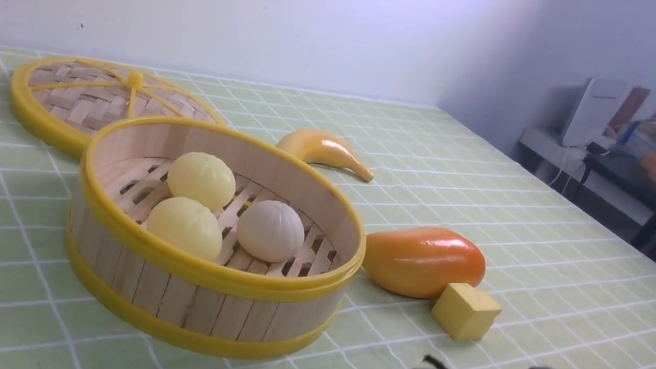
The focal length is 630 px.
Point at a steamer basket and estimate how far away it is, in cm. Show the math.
Location: (239, 306)
Endpoints: (80, 185), (342, 296)
Span in the image = sqrt((342 - 80)^2 + (296 - 185)^2) = 285 px
Real span: about 19.1 cm
Distance from the camera = focal length * real span / span in the image = 630 * 19.1 / 285 = 42.2 cm
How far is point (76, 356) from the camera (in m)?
0.369
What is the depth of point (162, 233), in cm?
41.0
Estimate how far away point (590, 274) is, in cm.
74.9
